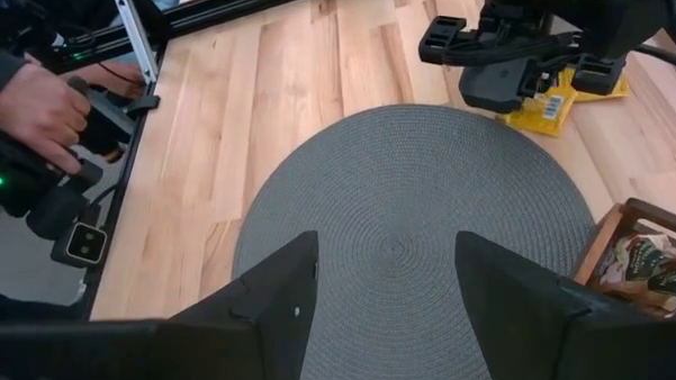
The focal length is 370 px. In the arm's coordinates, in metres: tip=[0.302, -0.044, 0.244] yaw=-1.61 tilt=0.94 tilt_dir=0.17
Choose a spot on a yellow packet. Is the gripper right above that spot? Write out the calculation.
Yellow packet: at (549, 107)
Where the gripper would land: (445, 351)
Error right in the picture ≈ 0.140 m
Error up in the picture ≈ 0.237 m
Picture right, in the arm's axes = (cos(yaw), sin(yaw)) = (cos(-1.61), sin(-1.61)) = (-0.039, -0.999)
Picture up, in the arm's axes = (-sin(yaw), cos(yaw)) = (0.999, -0.039)
Move = error right × picture right + error up × picture up = 0.140 × (-0.039, -0.999) + 0.237 × (0.999, -0.039) = (0.231, -0.149) m
New position = tip + move = (0.302, -0.044) + (0.231, -0.149) = (0.533, -0.193) m
Distance to move = √(0.231² + (-0.149)²) = 0.275 m
Lined up (within 0.02 m)? 0.275 ≥ 0.02, so no
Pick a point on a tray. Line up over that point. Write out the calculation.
Tray: at (601, 245)
Where the gripper would land: (445, 351)
Error right in the picture ≈ 0.130 m
Error up in the picture ≈ 0.065 m
Picture right, in the arm's axes = (cos(yaw), sin(yaw)) = (cos(-1.61), sin(-1.61)) = (-0.039, -0.999)
Picture up, in the arm's axes = (-sin(yaw), cos(yaw)) = (0.999, -0.039)
Move = error right × picture right + error up × picture up = 0.130 × (-0.039, -0.999) + 0.065 × (0.999, -0.039) = (0.060, -0.132) m
New position = tip + move = (0.302, -0.044) + (0.060, -0.132) = (0.362, -0.176) m
Distance to move = √(0.060² + (-0.132)²) = 0.145 m
Lined up before the move (within 0.02 m)? 0.145 ≥ 0.02, so no
